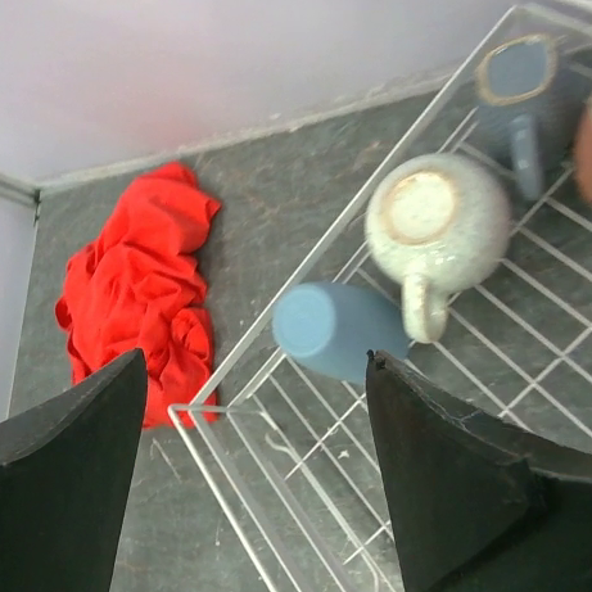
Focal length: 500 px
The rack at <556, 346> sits 0.383 m from the camera.
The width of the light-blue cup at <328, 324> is 0.066 m.
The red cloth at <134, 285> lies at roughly 0.622 m from the camera.
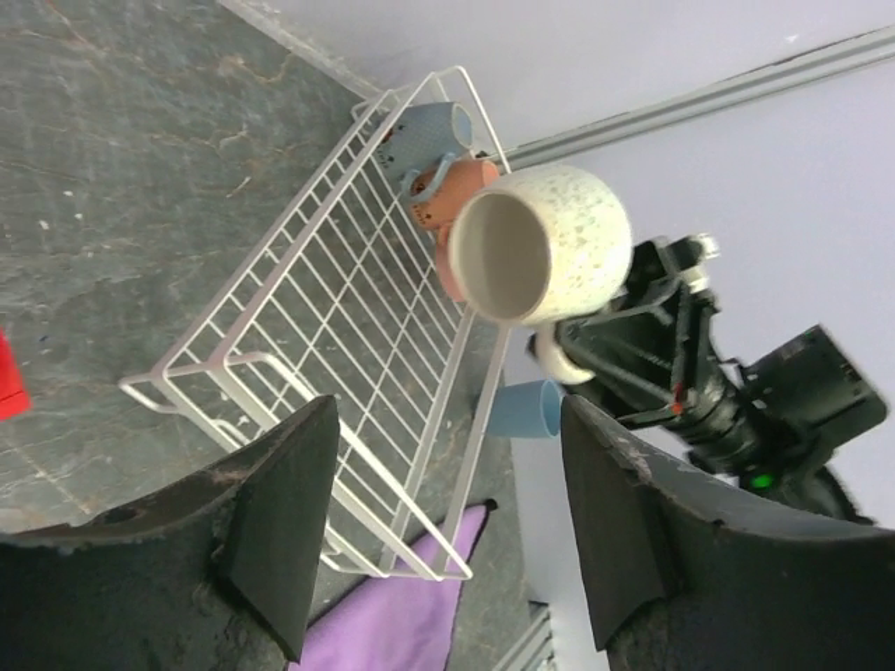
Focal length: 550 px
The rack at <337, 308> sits 0.511 m from the camera.
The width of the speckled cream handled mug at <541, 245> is 0.102 m.
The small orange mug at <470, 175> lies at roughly 0.560 m from the camera.
